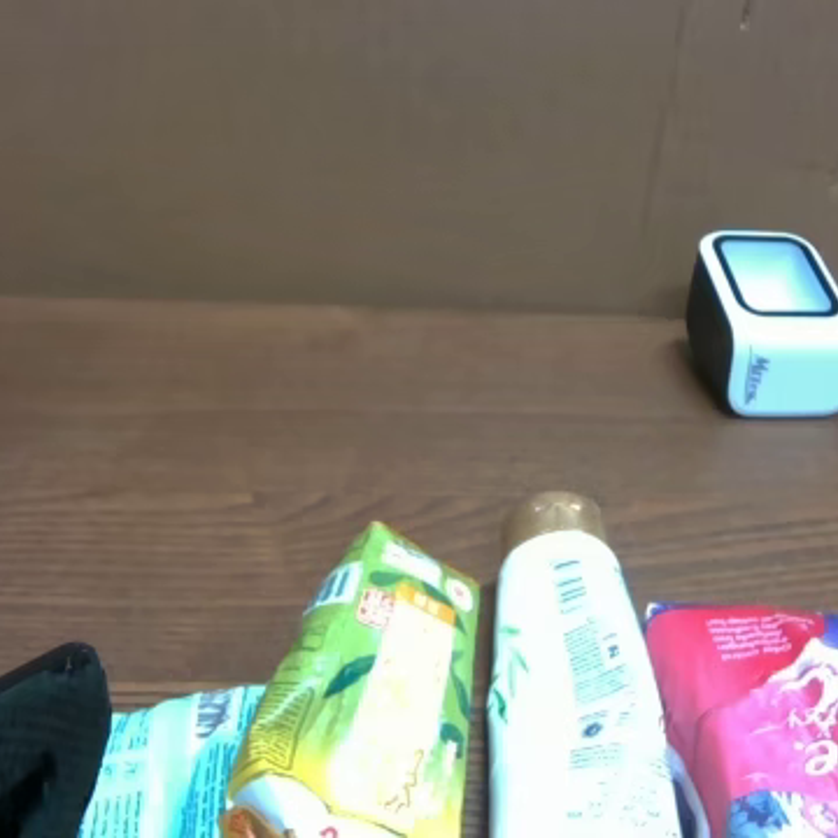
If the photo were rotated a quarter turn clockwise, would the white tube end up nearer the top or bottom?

bottom

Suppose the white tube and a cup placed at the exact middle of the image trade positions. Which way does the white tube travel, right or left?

left

